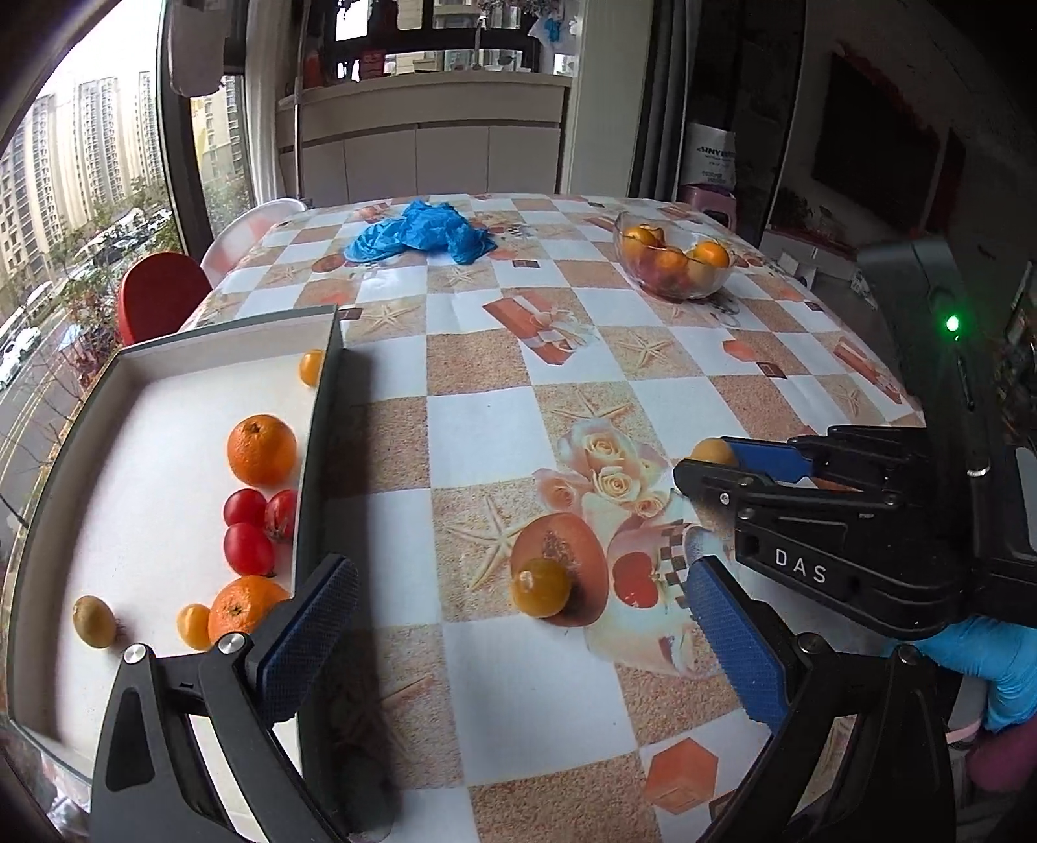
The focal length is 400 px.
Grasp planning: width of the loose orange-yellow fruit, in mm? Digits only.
23
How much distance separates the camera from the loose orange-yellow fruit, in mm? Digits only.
138
